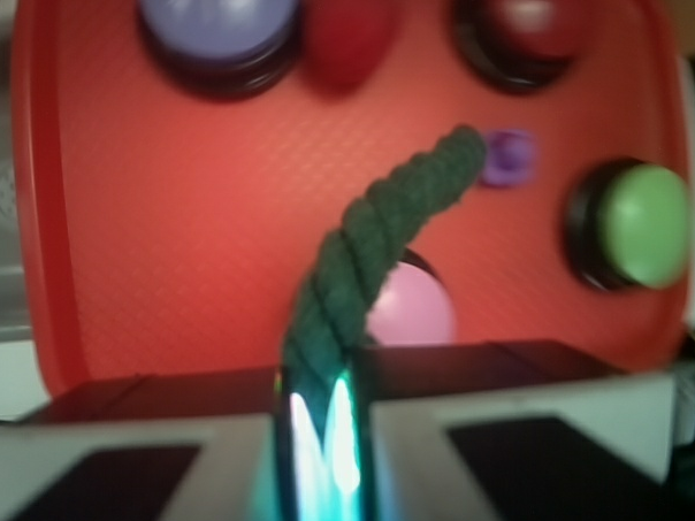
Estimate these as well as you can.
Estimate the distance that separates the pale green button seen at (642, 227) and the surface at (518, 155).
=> 0.085 m.
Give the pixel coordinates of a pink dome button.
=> (418, 312)
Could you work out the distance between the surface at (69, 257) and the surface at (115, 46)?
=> 0.112 m.
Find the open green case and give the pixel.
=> Open green case not found.
